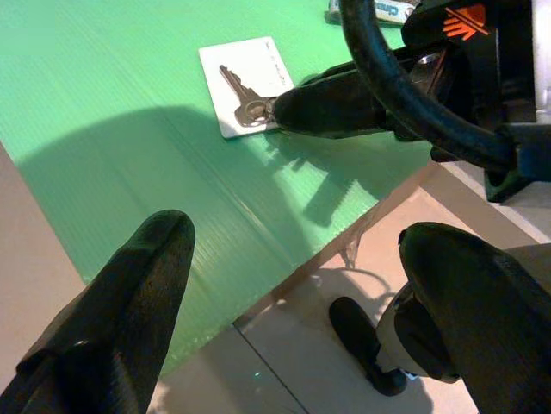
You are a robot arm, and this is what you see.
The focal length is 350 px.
what is distance of the spot at pixel (x=101, y=285) to the camera
Tell me briefly. Estimated at 64 millimetres.
what is distance of the spot at pixel (x=479, y=247) to the camera
Tell me briefly. Estimated at 77 millimetres.
what is distance of the spot at pixel (x=484, y=398) to the camera
Tell me briefly. Estimated at 70 millimetres.
what is distance of the spot at pixel (x=328, y=117) to the camera
Tell me briefly. Estimated at 143 millimetres.
what is distance of the spot at pixel (x=250, y=172) to the camera
Tell me briefly. Estimated at 179 millimetres.
what is distance of the spot at pixel (x=98, y=134) to the camera
Tell me briefly. Estimated at 185 millimetres.
